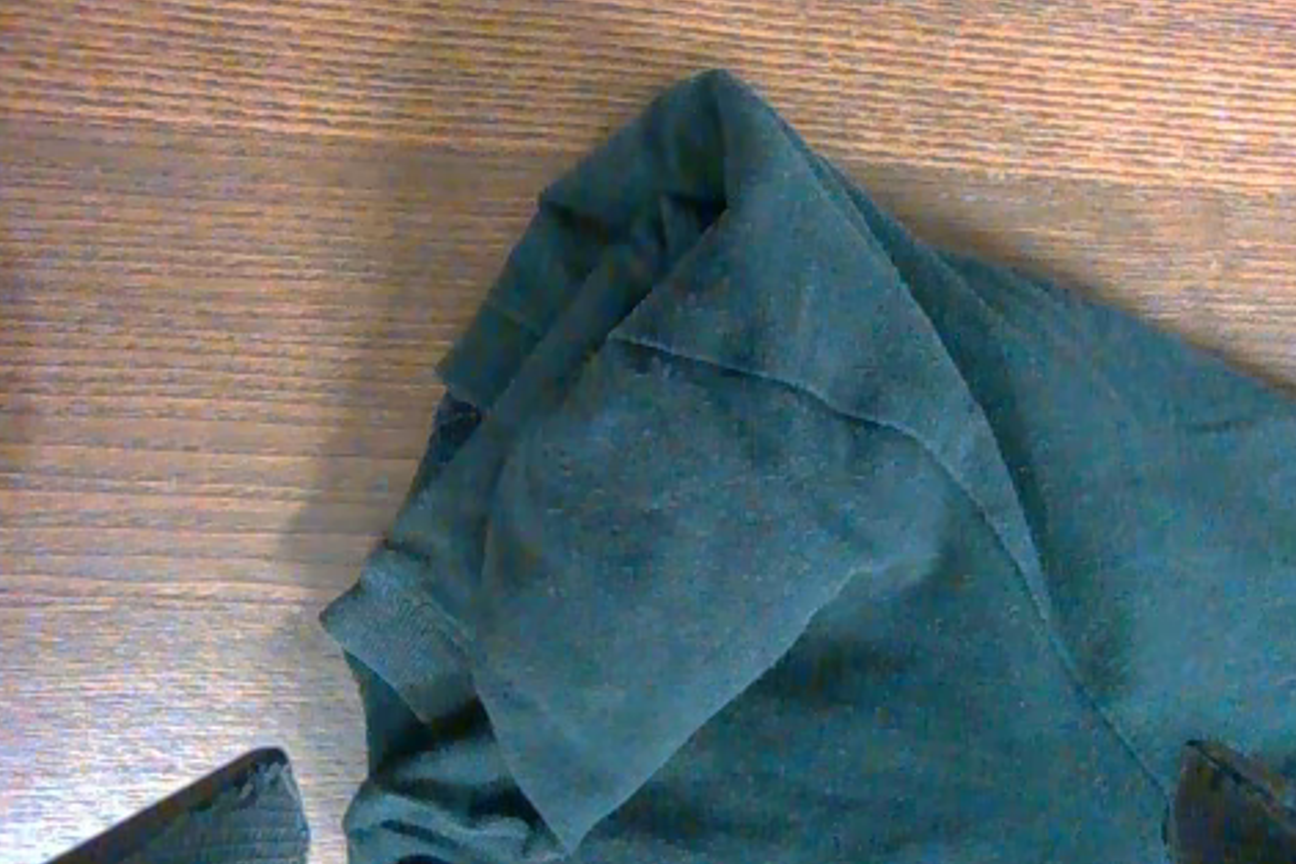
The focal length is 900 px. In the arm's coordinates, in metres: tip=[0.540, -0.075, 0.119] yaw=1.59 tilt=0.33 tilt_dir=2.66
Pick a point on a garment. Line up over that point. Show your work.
Garment: at (840, 636)
Spot straight below the gripper: (668, 571)
Offset right in the image ≈ 0.045 m
Offset up in the image ≈ -0.027 m
Image right, in the arm's axes = (cos(yaw), sin(yaw)) = (cos(1.59), sin(1.59)) = (-0.019, 1.000)
Image up, in the arm's axes = (-sin(yaw), cos(yaw)) = (-1.000, -0.019)
Move = offset right · image right + offset up · image up = 0.045 · (-0.019, 1.000) + (-0.027) · (-1.000, -0.019) = (0.026, 0.046) m
Goal = tip + move = (0.540, -0.075) + (0.026, 0.046) = (0.566, -0.029) m
Length of the move = √(0.026² + 0.046²) = 0.053 m
Lined up before moving (within 0.02 m)? 0.053 ≥ 0.02, so no
